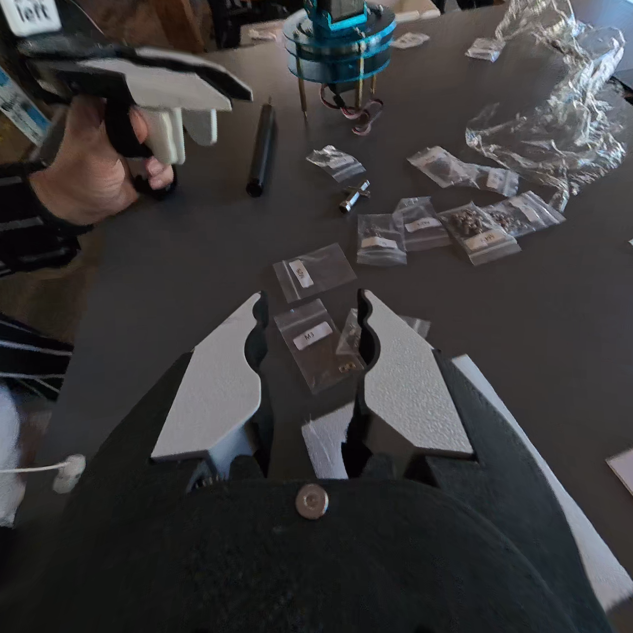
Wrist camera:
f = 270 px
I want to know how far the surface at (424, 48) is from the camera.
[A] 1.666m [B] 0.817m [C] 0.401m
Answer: C
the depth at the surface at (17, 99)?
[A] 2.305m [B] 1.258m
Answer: A
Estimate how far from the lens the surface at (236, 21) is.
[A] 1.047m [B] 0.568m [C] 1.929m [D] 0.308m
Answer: C
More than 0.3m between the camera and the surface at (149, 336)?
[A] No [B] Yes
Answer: A
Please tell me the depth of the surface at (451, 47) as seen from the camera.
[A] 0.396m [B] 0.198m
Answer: A
